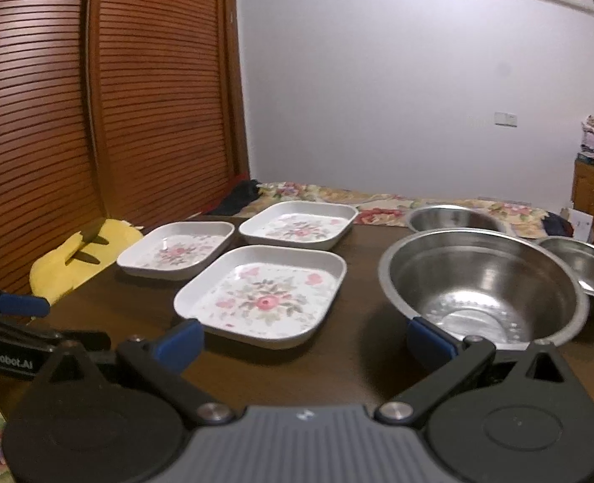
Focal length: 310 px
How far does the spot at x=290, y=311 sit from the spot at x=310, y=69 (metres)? Roughly 2.22 metres.
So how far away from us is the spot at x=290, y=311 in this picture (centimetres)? Roughly 28 centimetres.
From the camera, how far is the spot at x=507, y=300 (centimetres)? Roughly 25 centimetres.
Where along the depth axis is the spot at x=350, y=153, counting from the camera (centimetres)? Roughly 219 centimetres.
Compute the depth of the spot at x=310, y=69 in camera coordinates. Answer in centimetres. Roughly 205 centimetres.
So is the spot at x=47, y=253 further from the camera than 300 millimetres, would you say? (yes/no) Yes.
